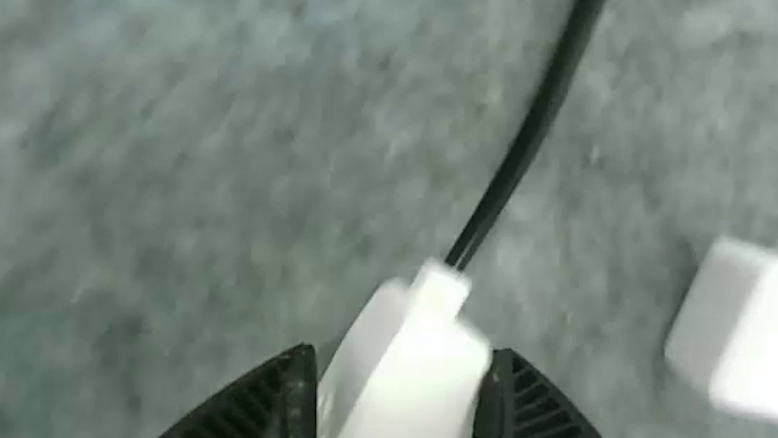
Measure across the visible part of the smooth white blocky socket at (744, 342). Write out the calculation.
Real size ≈ 3.2 cm
Edge pixels: (729, 410), (766, 249)
Size in the image = √((766 − 729)² + (410 − 249)²) = 165 px
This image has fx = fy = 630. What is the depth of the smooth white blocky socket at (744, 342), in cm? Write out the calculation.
Depth = focal length × real size ÷ size in the image = 630 × 3.2 ÷ 165 = 12.2 cm
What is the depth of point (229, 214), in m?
0.13
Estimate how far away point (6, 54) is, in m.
0.12
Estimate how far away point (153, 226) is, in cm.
12.5
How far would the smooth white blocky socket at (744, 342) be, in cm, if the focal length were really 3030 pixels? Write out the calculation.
Depth = focal length × real size ÷ size in the image = 3030 × 3.2 ÷ 165 = 58.8 cm
